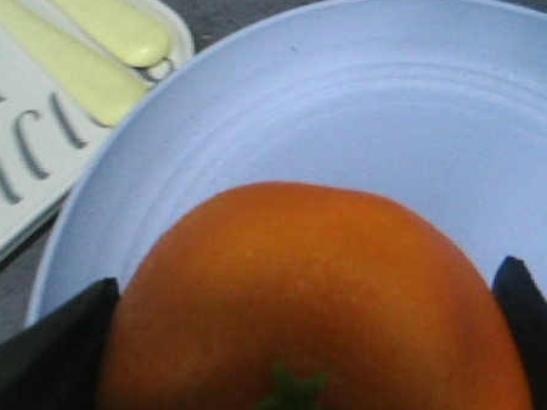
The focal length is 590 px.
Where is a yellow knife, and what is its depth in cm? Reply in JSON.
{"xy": [97, 83], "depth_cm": 23.0}
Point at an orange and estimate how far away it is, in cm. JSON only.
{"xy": [319, 304], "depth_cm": 8.1}
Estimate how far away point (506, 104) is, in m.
0.22
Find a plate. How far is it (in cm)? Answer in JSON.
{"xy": [519, 129], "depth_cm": 22.2}
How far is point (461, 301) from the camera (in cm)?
9.0
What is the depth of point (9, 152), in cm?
22.1
